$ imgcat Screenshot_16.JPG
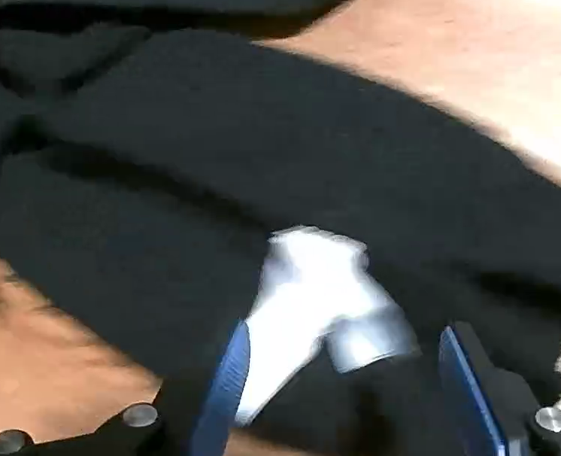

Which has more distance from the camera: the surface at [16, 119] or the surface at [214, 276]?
the surface at [16, 119]
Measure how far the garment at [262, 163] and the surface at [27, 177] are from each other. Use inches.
6.0 inches
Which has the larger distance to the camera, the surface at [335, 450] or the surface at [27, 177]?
the surface at [27, 177]
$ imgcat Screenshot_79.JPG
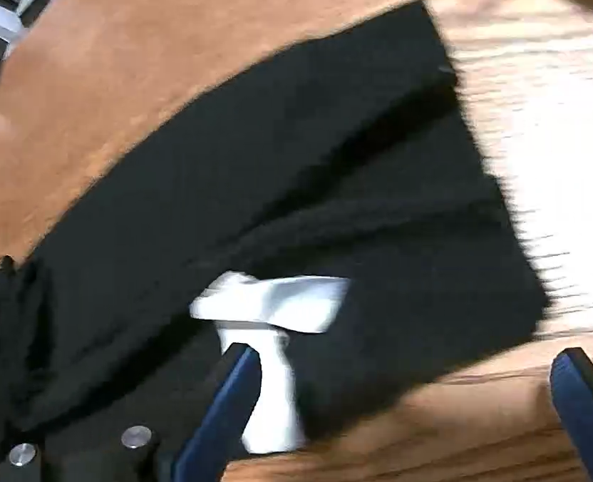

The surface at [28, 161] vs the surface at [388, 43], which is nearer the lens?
the surface at [388, 43]
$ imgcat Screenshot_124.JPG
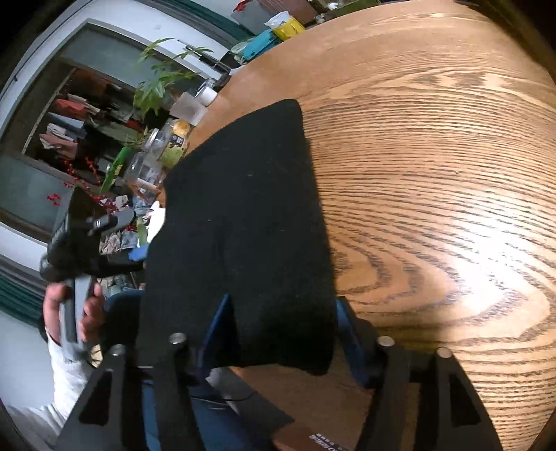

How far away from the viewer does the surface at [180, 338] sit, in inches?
3.0 inches
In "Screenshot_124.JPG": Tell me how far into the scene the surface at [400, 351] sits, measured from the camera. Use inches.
2.6 inches
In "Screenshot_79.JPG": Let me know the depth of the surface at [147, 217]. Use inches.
10.4 inches
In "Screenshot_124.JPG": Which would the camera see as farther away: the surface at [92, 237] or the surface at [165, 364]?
the surface at [92, 237]
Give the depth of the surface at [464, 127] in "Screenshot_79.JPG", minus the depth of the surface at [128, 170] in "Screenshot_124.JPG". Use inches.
-13.4 inches
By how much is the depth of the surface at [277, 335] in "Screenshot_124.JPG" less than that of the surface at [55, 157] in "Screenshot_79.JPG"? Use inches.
9.9 inches
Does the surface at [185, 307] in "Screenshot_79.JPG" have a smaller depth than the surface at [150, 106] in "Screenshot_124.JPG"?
yes
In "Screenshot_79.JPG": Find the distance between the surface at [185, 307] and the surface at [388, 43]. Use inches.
6.9 inches
